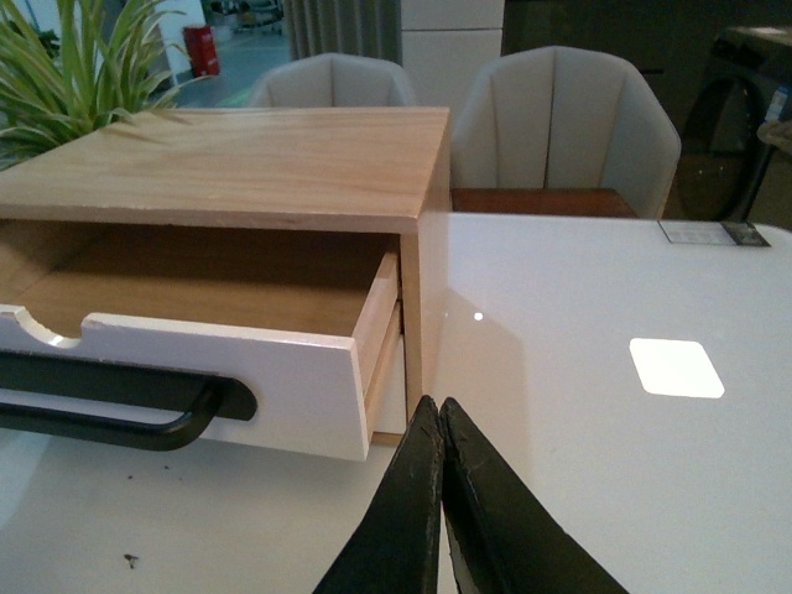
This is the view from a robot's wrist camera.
[request] Check whether the camera can see a handle. True or false?
[reply] true
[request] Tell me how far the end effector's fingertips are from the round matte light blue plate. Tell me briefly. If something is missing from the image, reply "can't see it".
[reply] can't see it
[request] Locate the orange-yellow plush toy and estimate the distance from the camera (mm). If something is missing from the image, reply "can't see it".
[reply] can't see it
